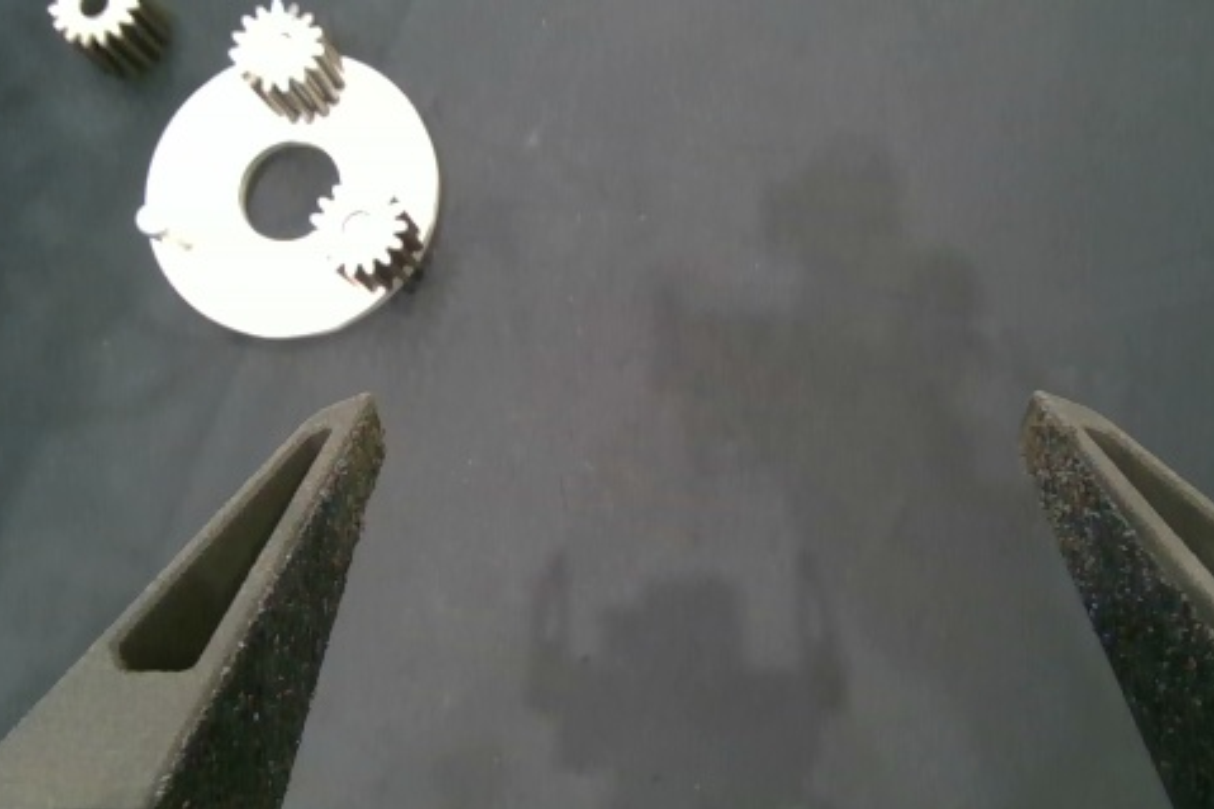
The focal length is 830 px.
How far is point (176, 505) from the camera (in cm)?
37.1
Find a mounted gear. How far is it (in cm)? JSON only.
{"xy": [368, 229], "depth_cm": 34.5}
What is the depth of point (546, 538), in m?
0.358
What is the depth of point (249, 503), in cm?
9.7
